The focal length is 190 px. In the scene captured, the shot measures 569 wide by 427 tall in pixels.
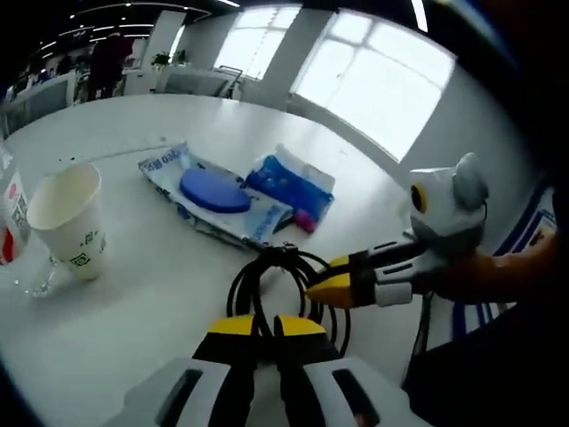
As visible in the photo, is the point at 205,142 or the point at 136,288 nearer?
the point at 136,288

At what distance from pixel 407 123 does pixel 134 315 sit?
99.58 inches

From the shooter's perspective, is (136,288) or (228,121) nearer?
(136,288)

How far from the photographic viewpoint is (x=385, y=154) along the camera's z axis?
183.8cm

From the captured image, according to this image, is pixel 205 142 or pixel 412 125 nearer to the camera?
pixel 205 142

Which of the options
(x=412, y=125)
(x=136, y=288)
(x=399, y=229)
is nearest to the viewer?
(x=136, y=288)

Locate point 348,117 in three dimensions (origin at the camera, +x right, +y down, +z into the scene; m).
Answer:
(0.974, -1.444, 2.084)

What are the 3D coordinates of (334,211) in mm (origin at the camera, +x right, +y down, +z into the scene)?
(116, -29, 360)

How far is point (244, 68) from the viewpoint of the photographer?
9.163ft

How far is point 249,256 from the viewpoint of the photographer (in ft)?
0.70

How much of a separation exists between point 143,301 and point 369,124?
258.5cm

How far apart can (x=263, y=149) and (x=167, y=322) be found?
411mm

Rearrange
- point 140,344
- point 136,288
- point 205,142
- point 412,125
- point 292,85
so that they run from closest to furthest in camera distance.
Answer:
point 140,344 < point 136,288 < point 205,142 < point 412,125 < point 292,85

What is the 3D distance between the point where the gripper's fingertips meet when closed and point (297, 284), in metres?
0.07

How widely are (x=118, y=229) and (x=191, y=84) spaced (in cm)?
94.4

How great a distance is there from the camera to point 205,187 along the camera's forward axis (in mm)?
238

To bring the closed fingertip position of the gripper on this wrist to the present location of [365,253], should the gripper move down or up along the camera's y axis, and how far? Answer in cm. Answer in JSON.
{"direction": "up", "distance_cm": 2.2}

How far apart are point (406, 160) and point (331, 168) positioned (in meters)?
1.80

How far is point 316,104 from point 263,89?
1491 millimetres

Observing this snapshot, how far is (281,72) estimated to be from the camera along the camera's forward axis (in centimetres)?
238.0

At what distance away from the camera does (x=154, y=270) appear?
154mm

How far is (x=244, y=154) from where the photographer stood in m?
0.38

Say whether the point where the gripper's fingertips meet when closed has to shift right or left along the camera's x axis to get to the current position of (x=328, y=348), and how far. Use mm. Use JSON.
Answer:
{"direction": "right", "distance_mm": 25}

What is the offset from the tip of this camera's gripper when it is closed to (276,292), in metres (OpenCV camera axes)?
(0.003, 0.020, 0.069)

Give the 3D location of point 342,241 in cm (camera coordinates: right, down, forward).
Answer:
(11.1, 2.5, 30.1)

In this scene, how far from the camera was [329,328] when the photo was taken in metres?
0.18

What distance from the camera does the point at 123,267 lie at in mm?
139
